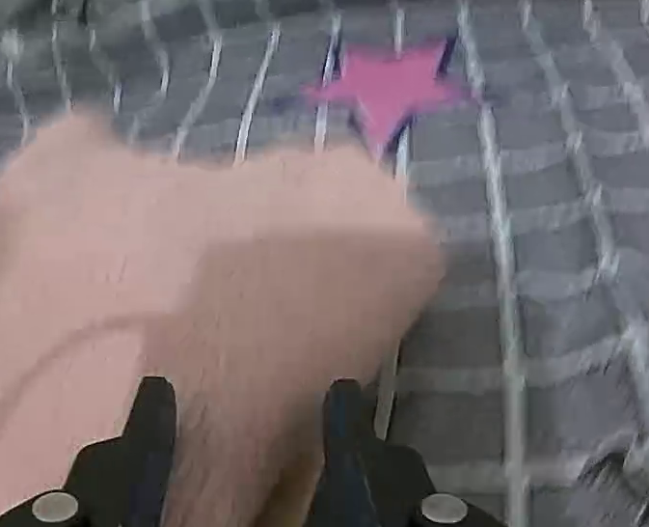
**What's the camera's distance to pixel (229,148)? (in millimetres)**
303 millimetres

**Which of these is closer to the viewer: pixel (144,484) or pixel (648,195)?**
pixel (144,484)

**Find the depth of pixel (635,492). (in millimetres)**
135 millimetres

